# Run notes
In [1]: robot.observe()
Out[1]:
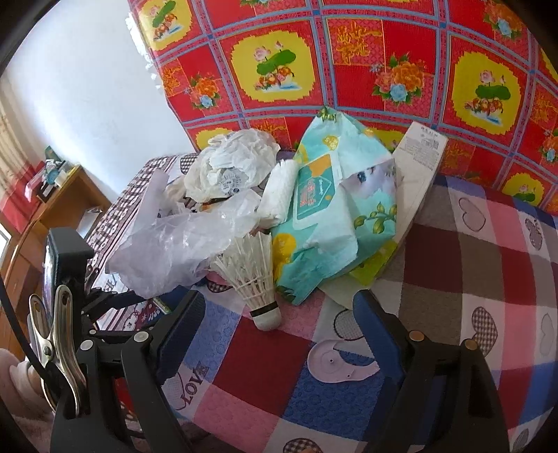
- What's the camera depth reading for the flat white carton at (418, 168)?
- Roughly 0.183 m
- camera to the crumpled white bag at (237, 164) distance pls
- Roughly 0.266 m
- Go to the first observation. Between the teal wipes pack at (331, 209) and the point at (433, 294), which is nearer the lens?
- The teal wipes pack at (331, 209)
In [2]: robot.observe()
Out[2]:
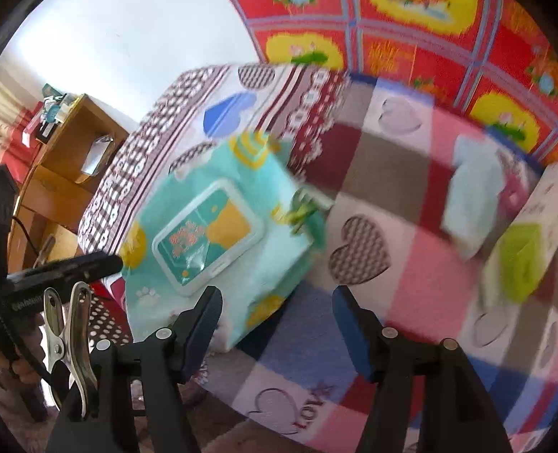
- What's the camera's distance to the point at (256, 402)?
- Roughly 0.142 m
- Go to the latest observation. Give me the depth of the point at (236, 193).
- Roughly 0.174 m
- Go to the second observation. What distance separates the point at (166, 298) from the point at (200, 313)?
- Roughly 0.106 m
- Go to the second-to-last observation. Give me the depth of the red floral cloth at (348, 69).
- Roughly 0.196 m
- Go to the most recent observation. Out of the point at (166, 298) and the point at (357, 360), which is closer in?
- The point at (357, 360)
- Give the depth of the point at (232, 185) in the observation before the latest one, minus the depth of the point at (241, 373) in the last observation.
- 0.116 m
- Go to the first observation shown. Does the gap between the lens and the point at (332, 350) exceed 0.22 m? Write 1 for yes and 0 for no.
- 0
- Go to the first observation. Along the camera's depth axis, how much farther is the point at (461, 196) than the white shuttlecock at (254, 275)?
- Roughly 0.041 m
